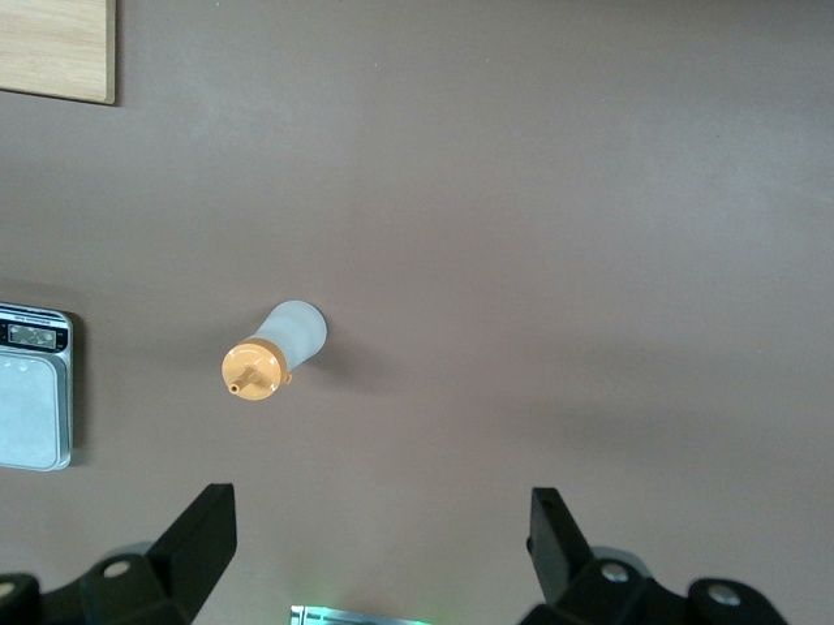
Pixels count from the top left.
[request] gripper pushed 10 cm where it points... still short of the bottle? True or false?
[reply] True
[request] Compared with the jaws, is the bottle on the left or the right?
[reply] Left
